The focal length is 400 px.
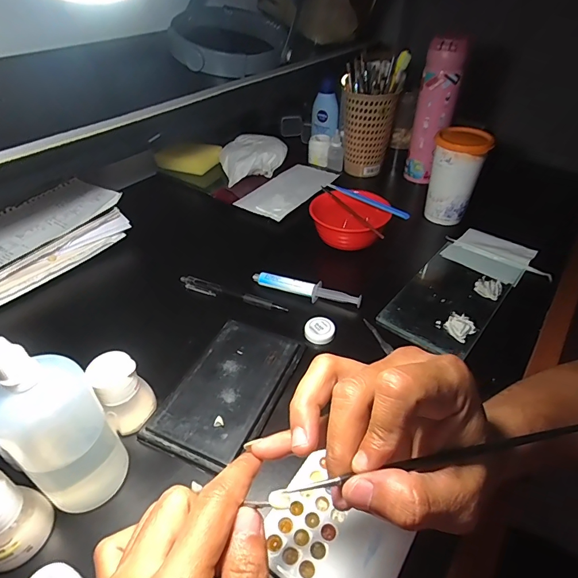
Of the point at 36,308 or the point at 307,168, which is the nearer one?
the point at 36,308

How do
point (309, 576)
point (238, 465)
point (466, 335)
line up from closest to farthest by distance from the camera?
point (238, 465) < point (309, 576) < point (466, 335)

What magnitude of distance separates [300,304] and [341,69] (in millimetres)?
437

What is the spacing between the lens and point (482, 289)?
1.582 ft

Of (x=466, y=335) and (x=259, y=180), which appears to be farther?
(x=259, y=180)

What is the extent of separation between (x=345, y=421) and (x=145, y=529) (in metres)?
0.11

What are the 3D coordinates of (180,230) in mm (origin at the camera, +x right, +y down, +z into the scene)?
(-231, -124, 846)

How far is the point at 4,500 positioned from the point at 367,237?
43.0cm

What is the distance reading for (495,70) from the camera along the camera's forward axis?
2.181ft

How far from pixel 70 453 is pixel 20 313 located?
30.7 centimetres

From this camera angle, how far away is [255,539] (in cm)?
18.5

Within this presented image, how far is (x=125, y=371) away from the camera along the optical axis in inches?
12.94

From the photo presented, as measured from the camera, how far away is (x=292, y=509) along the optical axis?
29.4 centimetres

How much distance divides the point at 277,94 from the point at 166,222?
337 millimetres

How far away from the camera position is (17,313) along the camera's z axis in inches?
19.41

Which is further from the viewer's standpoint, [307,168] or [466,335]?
[307,168]

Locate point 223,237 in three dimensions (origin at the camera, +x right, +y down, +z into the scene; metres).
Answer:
(-0.138, -0.108, 0.835)

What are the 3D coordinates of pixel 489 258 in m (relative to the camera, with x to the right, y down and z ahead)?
(0.269, -0.041, 0.533)

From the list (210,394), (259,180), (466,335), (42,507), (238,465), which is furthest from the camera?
(259,180)

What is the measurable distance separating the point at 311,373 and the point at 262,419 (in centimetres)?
16.3

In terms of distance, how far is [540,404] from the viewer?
0.911 feet

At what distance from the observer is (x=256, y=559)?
179mm

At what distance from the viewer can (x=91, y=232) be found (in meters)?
0.54
